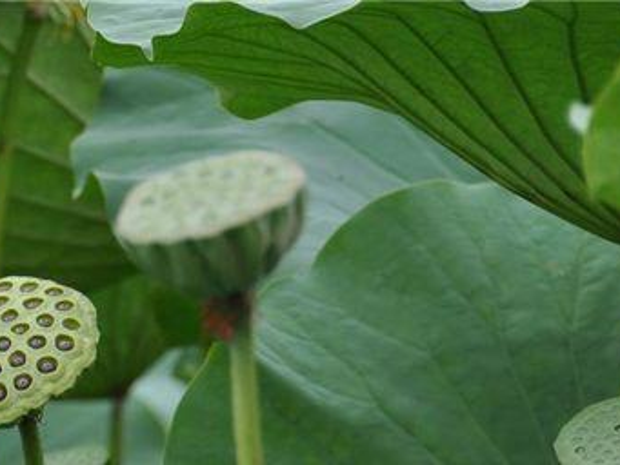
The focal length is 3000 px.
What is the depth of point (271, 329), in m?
1.782
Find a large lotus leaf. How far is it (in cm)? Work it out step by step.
Pixel: (299, 131)
Edges: (91, 124), (477, 175)
Apparent span = sqrt((477 - 91)^2 + (175 - 124)^2) = 389 px
Real span ≈ 27.8 cm
Distance = focal length * real span / apparent span = 3000 * 27.8 / 389 = 214.4 cm
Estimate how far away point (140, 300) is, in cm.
250.0
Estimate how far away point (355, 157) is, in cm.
211.0
